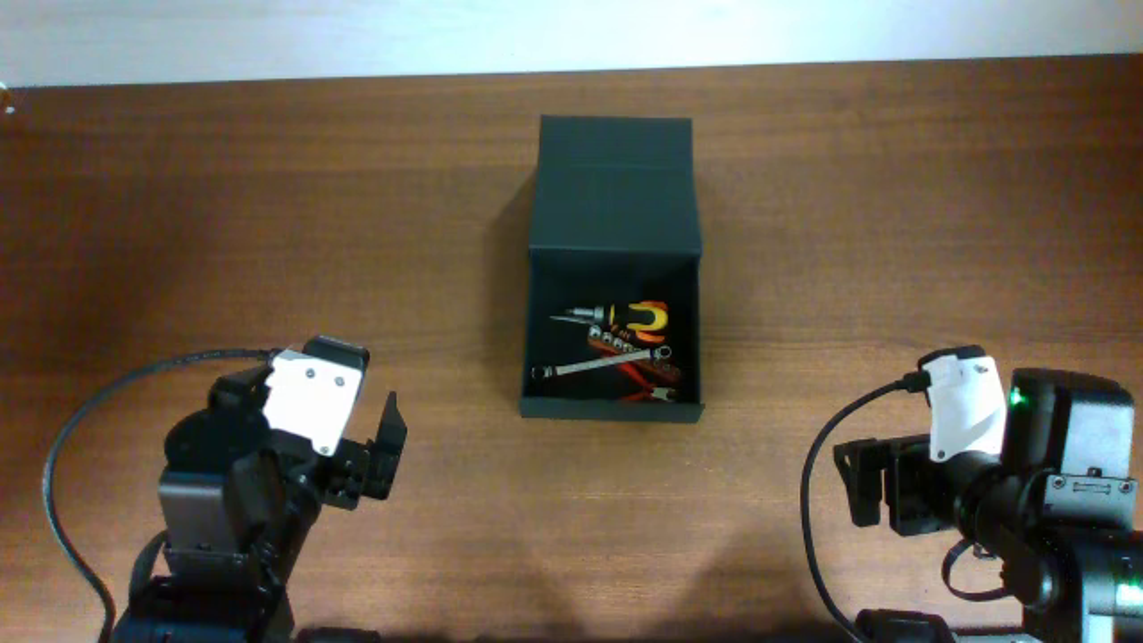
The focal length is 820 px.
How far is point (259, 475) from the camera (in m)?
0.472
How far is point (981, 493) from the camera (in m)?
0.535
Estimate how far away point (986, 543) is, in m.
0.527
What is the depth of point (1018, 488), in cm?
51.4
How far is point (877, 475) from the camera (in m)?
0.604
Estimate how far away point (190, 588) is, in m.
0.481
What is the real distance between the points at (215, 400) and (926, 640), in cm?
60.0
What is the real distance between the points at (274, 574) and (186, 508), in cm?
8.2
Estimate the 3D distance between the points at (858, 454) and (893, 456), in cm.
2.5
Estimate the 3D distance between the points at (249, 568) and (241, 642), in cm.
4.6
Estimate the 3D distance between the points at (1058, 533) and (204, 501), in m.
0.459
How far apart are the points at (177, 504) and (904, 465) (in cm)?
47.4
